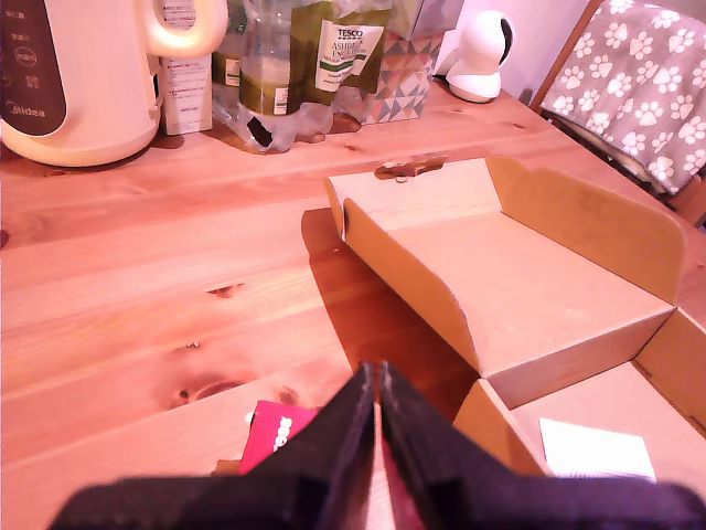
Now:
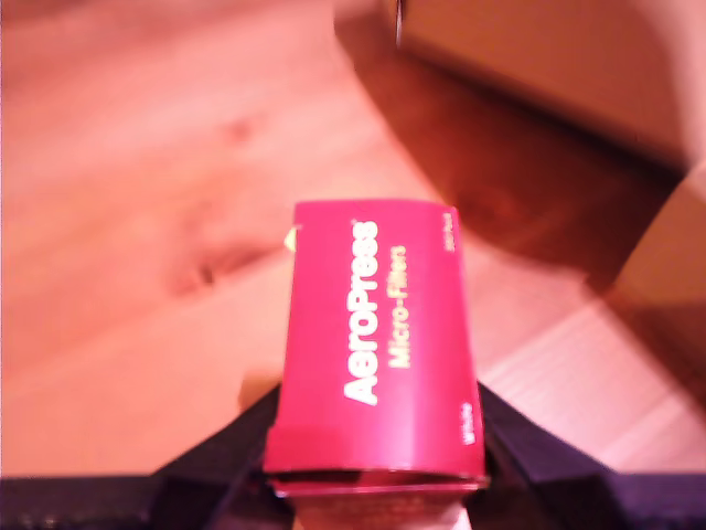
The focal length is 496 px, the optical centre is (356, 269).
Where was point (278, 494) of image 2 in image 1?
on the gripper
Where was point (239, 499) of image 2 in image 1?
on the gripper
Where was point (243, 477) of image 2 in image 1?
on the gripper
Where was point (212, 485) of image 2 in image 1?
on the gripper
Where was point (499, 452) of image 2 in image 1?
on the gripper
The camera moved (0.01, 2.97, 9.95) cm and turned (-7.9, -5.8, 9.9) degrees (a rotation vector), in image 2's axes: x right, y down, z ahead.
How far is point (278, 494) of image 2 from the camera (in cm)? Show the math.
In image 1: it moves with the camera, so can't triangulate
Estimated depth ≈ 8.0 cm
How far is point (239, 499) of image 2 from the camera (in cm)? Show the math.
In image 1: it moves with the camera, so can't triangulate
Estimated depth ≈ 7.6 cm
